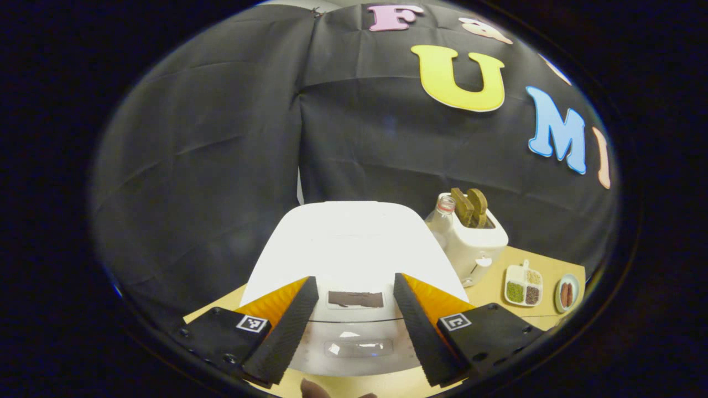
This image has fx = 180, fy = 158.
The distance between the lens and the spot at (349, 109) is 24.2 in.
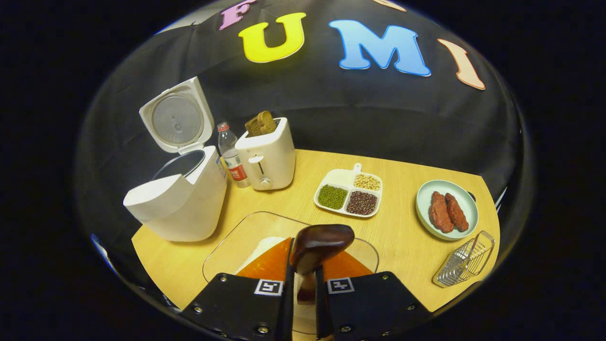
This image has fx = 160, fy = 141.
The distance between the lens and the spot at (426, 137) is 17.1 in.
